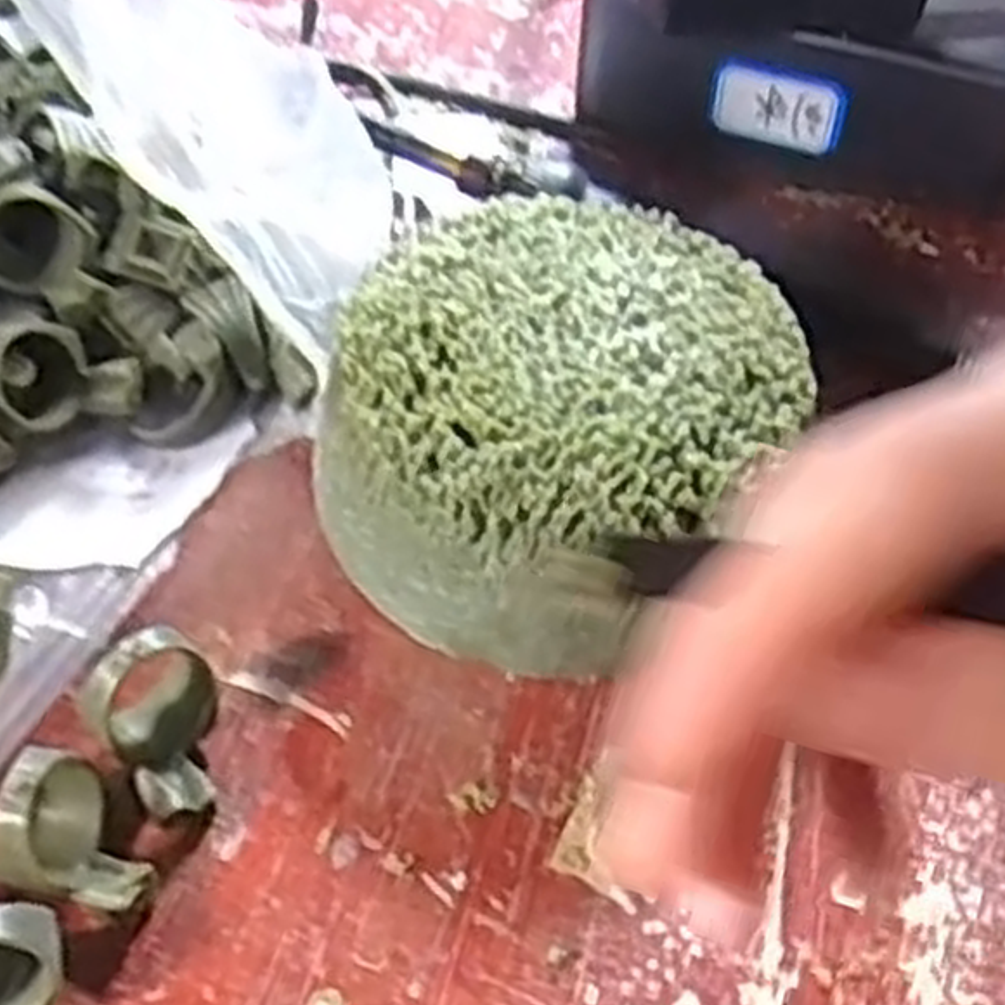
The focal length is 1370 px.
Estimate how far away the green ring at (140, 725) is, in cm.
26.1
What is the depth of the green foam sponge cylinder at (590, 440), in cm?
30.3
